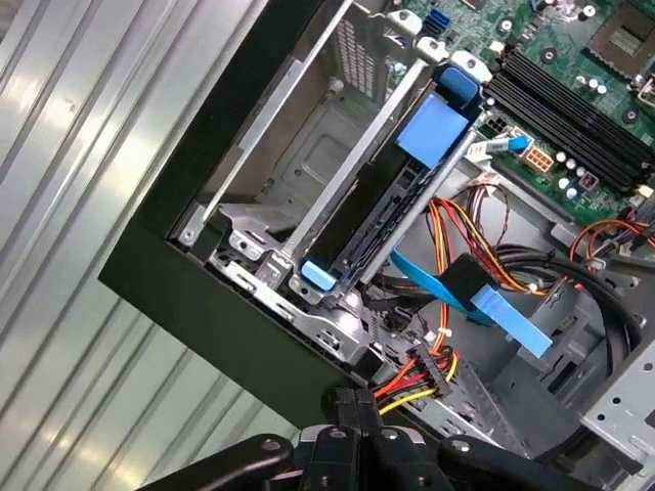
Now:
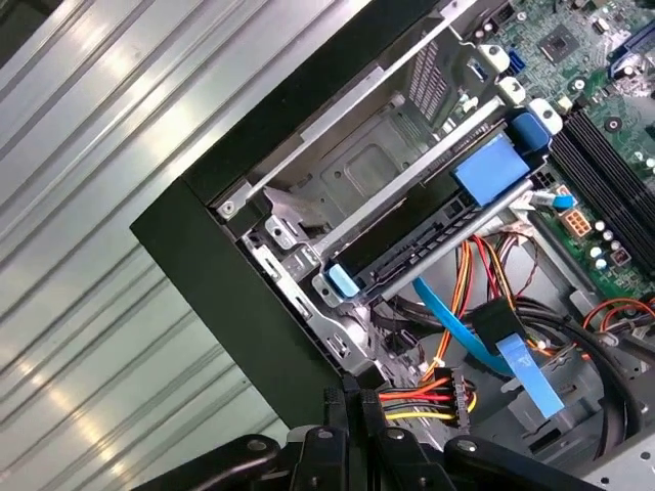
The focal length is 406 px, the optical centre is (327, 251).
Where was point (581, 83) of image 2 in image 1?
[508, 23]
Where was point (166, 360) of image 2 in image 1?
[181, 396]
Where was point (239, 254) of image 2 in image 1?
[210, 276]
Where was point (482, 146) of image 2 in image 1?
[417, 111]
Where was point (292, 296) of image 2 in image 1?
[272, 303]
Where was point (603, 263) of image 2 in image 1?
[573, 192]
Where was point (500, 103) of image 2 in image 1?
[424, 65]
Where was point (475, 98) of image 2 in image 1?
[402, 65]
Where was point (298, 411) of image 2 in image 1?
[307, 413]
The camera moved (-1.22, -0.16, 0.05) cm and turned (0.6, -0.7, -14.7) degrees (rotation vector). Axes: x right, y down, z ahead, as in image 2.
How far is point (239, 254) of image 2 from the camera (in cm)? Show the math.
In image 1: (210, 276)
Lens distortion: small
Without the rotation = (210, 276) rotated by (-0.6, 0.7, 14.7) degrees = (212, 250)
Parallax in x = 212 - 239 = -27 px
Pixels from centre = 212 - 327 = -115 px
Depth = (focal length · move right - pixels from centre · move ahead) / parallax = (406 · (-1.22) - (-115) · 0.05) / (-27) = (-495.32 - (-5.75)) / (-27) = -489.57 / (-27) = 18.1 cm
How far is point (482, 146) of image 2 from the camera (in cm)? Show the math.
In image 1: (417, 111)
Lens distortion: small
Without the rotation = (417, 111) rotated by (-0.6, 0.7, 14.7) degrees = (454, 143)
Parallax in x = 454 - 482 = -28 px
Pixels from centre = 454 - 327 = 127 px
Depth = (focal length · move right - pixels from centre · move ahead) / parallax = (406 · (-1.22) - 127 · 0.05) / (-28) = (-495.32 - 6.35) / (-28) = -501.67 / (-28) = 17.9 cm
